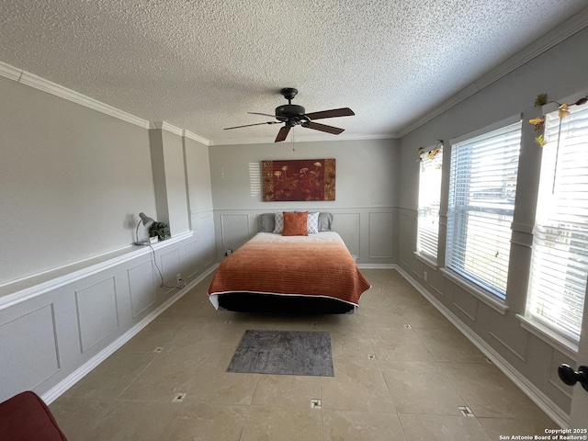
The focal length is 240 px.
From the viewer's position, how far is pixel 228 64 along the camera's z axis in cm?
179

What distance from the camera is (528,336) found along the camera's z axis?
1678mm

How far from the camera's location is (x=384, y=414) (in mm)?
1552

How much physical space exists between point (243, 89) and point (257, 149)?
2.17 metres

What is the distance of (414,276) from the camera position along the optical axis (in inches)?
141

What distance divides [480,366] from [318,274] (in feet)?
4.98

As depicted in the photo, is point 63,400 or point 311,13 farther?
point 63,400

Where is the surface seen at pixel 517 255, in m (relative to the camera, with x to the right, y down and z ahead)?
(1.66, 0.26, 1.78)

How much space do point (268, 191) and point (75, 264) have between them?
290cm

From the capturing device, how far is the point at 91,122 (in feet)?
7.54

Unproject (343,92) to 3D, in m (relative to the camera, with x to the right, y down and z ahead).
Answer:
(0.48, -1.24, 2.32)

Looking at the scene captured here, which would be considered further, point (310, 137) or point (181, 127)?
point (310, 137)

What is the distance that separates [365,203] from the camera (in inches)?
171

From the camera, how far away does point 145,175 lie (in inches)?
119

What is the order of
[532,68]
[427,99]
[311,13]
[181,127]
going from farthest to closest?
[181,127], [427,99], [532,68], [311,13]

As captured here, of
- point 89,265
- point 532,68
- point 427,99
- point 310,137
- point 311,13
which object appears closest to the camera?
point 311,13

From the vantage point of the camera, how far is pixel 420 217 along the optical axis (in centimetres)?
341

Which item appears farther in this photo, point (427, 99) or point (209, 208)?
point (209, 208)

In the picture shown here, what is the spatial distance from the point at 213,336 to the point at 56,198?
72.2 inches

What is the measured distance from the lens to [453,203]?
2588 mm

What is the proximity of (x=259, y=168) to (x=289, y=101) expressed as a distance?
2218mm

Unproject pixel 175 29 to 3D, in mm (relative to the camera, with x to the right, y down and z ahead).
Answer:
(-686, -1108, 1390)

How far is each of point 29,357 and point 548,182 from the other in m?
3.67
